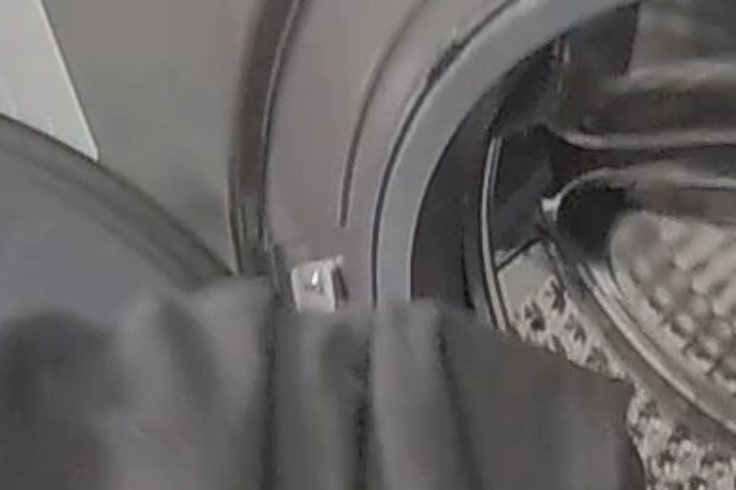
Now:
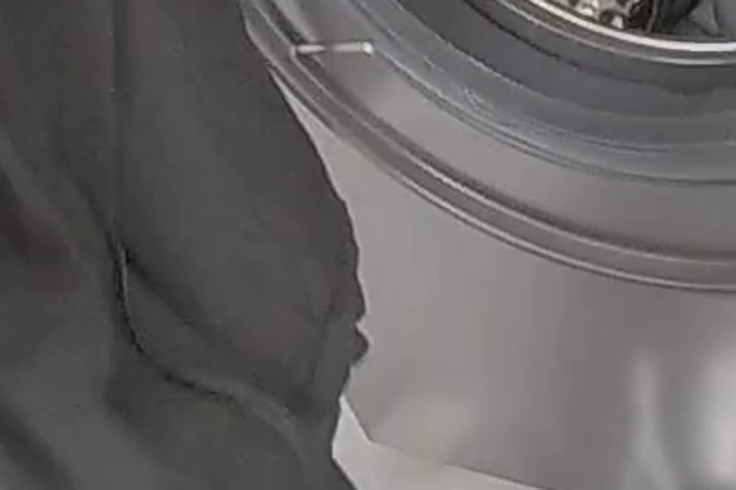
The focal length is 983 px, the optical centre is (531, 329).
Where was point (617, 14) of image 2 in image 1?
out of view
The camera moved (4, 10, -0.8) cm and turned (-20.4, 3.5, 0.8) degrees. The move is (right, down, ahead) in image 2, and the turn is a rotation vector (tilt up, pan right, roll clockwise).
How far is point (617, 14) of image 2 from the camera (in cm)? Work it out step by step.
In image 1: out of view, so can't triangulate
Depth ~ 63.3 cm
